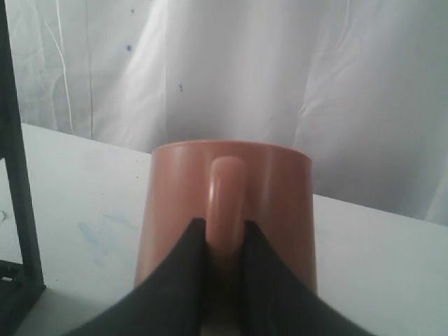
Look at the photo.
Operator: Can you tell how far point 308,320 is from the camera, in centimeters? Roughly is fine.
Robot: Relative to the camera, point 308,320 sits at a depth of 6 cm.
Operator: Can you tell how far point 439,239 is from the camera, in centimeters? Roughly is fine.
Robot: Relative to the camera, point 439,239 sits at a depth of 48 cm.
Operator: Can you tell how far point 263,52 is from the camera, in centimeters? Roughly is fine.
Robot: Relative to the camera, point 263,52 sits at a depth of 55 cm.
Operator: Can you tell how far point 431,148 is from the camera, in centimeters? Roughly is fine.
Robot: Relative to the camera, point 431,148 sits at a depth of 56 cm.
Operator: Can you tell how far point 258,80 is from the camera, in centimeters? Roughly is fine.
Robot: Relative to the camera, point 258,80 sits at a depth of 58 cm.
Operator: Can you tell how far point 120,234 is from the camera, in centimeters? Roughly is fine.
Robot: Relative to the camera, point 120,234 sits at a depth of 41 cm.
